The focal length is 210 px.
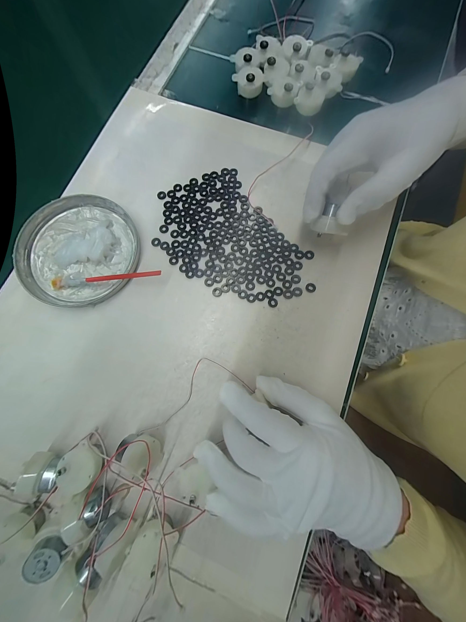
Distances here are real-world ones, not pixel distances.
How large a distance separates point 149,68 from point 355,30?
304mm

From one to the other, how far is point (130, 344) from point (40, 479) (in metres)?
0.129

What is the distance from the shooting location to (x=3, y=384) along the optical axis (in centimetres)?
21.6

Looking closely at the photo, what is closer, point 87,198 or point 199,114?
point 87,198

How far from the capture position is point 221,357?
8.71 inches

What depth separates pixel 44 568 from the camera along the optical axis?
16.5cm

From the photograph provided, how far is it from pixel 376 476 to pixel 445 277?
18.0 cm

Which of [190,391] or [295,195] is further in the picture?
[295,195]

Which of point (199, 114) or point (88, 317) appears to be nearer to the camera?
point (88, 317)

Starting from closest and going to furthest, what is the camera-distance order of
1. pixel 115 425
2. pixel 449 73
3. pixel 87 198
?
pixel 115 425 < pixel 87 198 < pixel 449 73

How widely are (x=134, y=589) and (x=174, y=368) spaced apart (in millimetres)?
183

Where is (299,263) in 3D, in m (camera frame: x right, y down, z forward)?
(0.075, -0.054, 0.238)

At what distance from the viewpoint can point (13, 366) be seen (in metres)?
0.219

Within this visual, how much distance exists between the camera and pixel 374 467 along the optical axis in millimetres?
170

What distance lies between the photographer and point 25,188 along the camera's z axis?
69.1 cm

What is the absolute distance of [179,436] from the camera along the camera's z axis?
20.8cm

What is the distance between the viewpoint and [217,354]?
222mm

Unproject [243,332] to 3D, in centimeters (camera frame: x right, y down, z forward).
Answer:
(1.1, 2.2, 22.7)

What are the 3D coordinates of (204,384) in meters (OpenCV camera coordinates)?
(-0.029, 0.073, 0.216)

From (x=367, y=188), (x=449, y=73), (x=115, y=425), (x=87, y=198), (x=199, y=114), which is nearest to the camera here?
(x=367, y=188)

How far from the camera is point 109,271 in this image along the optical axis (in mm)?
238

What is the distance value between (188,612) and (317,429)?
0.179 meters

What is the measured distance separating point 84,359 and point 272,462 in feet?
0.672
